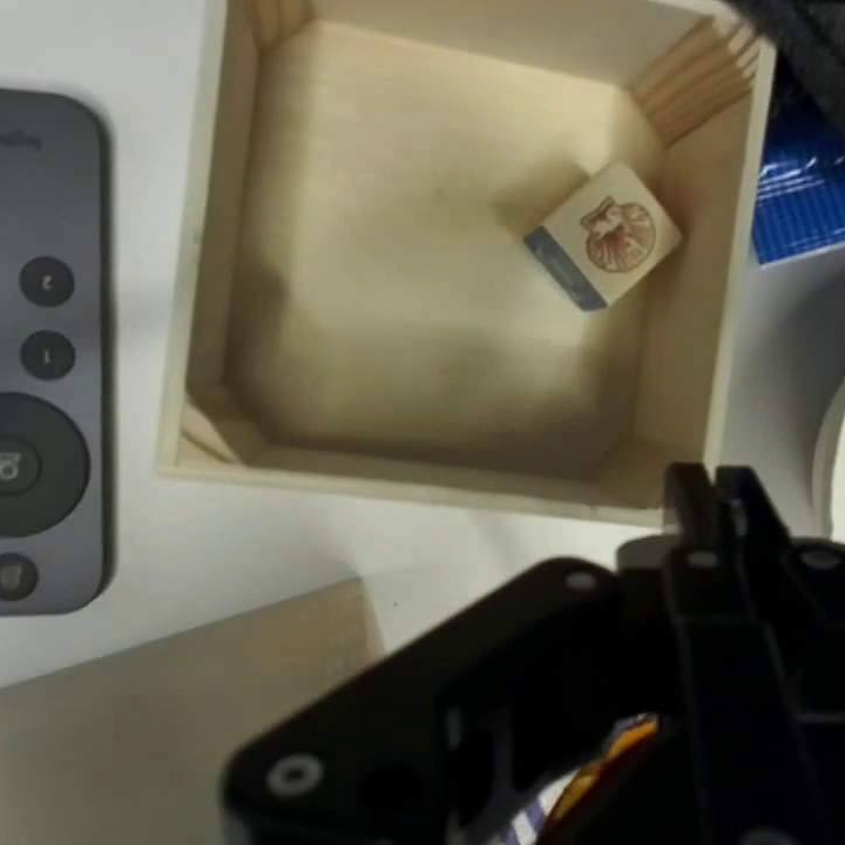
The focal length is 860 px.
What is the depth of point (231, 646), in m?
0.22
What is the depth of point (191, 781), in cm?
14.8
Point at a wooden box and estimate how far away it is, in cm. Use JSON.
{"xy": [394, 367], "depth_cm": 25.5}
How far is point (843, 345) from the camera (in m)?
0.29
